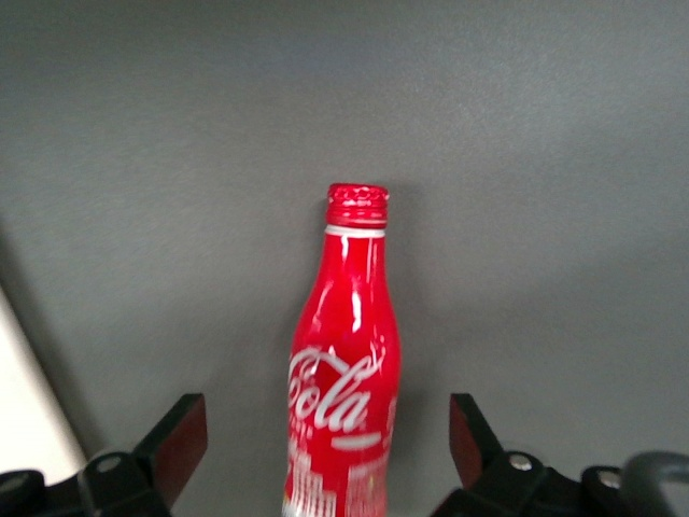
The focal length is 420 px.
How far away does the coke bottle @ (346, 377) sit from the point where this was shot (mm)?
164mm
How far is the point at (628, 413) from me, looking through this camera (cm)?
22cm
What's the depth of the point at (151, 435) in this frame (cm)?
11cm
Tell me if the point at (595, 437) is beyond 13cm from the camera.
Yep
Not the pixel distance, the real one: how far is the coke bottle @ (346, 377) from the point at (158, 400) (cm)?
12cm
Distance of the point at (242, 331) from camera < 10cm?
Nope
